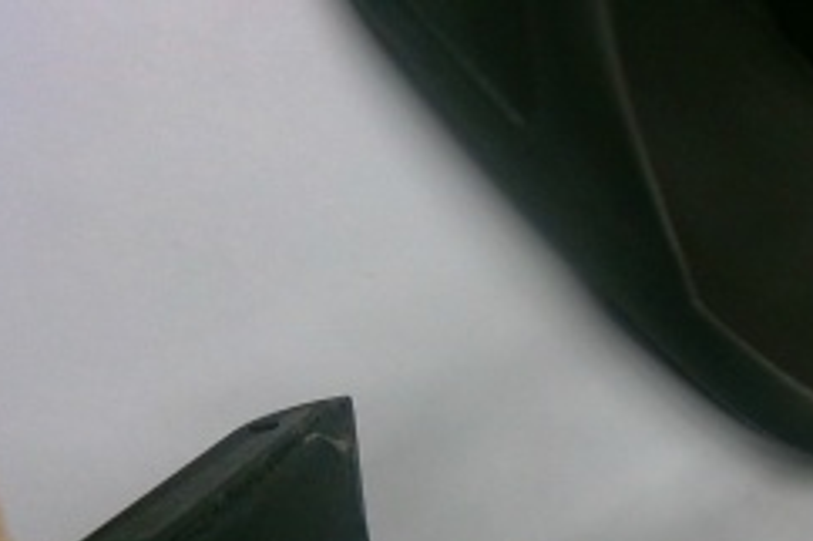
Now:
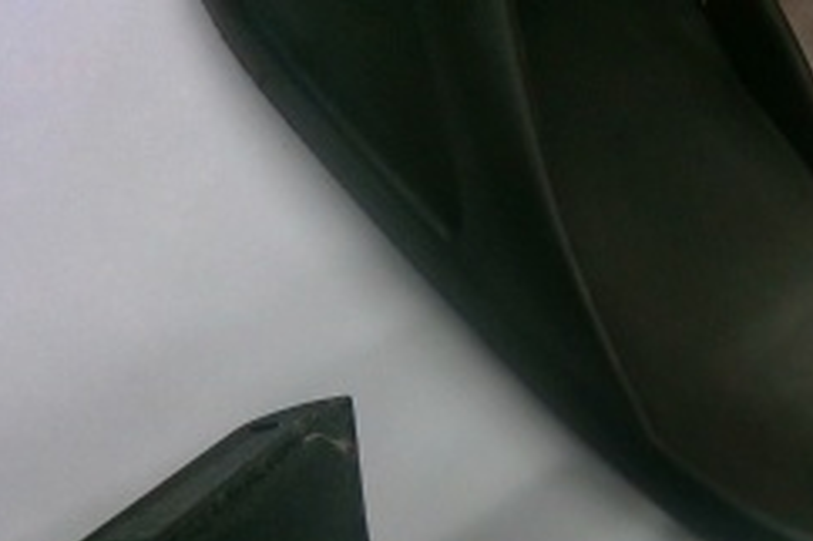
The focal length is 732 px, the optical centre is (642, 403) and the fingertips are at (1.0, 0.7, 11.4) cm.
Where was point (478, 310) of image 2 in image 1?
[543, 194]
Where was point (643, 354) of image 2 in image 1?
[693, 240]
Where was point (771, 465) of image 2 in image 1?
[808, 343]
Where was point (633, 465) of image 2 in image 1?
[680, 352]
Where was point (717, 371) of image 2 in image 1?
[760, 262]
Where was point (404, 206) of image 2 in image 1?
[484, 99]
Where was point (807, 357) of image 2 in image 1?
out of view
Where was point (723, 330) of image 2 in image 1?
[768, 230]
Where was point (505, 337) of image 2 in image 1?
[566, 219]
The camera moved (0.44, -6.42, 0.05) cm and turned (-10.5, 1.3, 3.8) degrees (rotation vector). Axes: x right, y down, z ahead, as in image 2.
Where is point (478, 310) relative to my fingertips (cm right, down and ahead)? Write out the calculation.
Same point in image 1: (543, 194)
Lens distortion: small
Corrected for the turn = (543, 194) rotated by (10.5, -1.3, -3.8) degrees = (499, 46)
Parallax in y = 46 - 310 = -264 px
Pixels from centre = 46 - 403 = -357 px
Depth = (focal length * move down - pixels from centre * move ahead) / parallax = (732 * (-6.42) - (-357) * 0.05) / (-264) = (-4699.44 - (-17.85)) / (-264) = -4681.59 / (-264) = 17.7 cm
Right of the camera = (x - centre x) * depth / focal length = (478 - 642) * 17.7 / 732 = -4.0 cm
Down from the camera = (y - centre y) * depth / focal length = (310 - 403) * 17.7 / 732 = -2.2 cm
From the fingertips = (right, down, depth) - fingertips = (-4.0, -2.2, 17.7) - (1.0, 0.7, 11.4) = (-5.0, -2.9, 6.3) cm
Between the fingers? no
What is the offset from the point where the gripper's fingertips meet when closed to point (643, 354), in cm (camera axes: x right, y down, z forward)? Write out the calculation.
Same point in image 1: (693, 240)
Lens distortion: small
Corrected for the turn = (693, 240) rotated by (10.5, -1.3, -3.8) degrees = (663, 89)
Parallax in y = 89 - 354 = -265 px
Pixels from centre = 89 - 403 = -314 px
Depth = (focal length * move down - pixels from centre * move ahead) / parallax = (732 * (-6.42) - (-314) * 0.05) / (-265) = (-4699.44 - (-15.7)) / (-265) = -4683.74 / (-265) = 17.7 cm
Right of the camera = (x - centre x) * depth / focal length = (643 - 642) * 17.7 / 732 = 0.0 cm
Down from the camera = (y - centre y) * depth / focal length = (354 - 403) * 17.7 / 732 = -1.2 cm
From the fingertips = (right, down, depth) - fingertips = (0.0, -1.2, 17.7) - (1.0, 0.7, 11.4) = (-1.0, -1.9, 6.3) cm
Between the fingers? no
